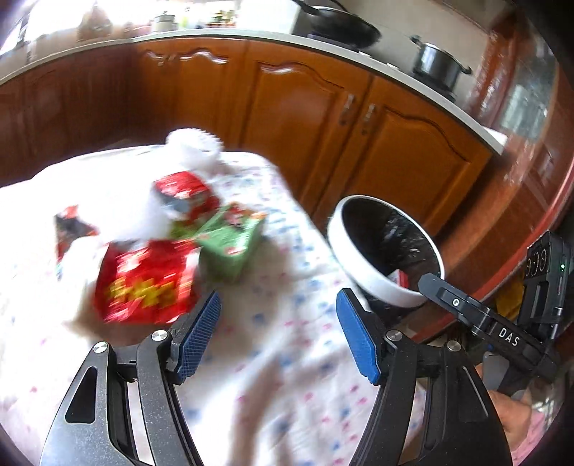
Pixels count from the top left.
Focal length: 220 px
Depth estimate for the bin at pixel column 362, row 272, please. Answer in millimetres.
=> The image puts the bin at pixel column 362, row 272 at a depth of 236 mm.
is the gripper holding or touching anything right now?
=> no, its fingers are open and don't seem to be holding anything.
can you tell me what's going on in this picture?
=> a kitchen scene with crumpled packets and wrappers on a patterned tablecloth, a white bin with a dark inside, wooden cabinets behind, and black gripper parts in front.
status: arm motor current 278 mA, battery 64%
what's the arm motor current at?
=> 278 mA
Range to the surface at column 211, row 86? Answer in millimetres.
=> Judging by eye, the surface at column 211, row 86 is 717 mm from the camera.
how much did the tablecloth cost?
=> can't tell from the photo
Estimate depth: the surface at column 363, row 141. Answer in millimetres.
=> In camera coordinates, the surface at column 363, row 141 has a depth of 610 mm.
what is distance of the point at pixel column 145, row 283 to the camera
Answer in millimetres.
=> The point at pixel column 145, row 283 is at a depth of 133 mm.
